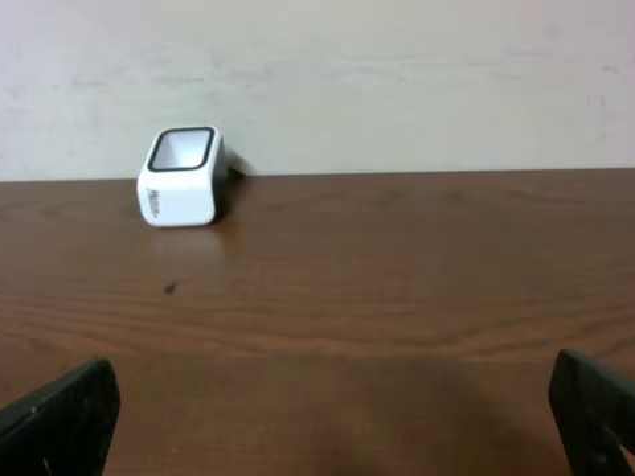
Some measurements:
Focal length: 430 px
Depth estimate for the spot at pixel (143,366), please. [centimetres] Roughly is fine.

Close to 33 centimetres.

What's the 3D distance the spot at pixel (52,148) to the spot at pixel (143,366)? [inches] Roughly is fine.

Around 19 inches, point to point.

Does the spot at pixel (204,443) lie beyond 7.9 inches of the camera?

Yes.

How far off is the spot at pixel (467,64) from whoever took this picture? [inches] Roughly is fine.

Maybe 21 inches.

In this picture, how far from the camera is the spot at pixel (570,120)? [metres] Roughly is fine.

0.54 metres, roughly.

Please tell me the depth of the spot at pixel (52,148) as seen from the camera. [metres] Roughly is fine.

Around 0.65 metres.

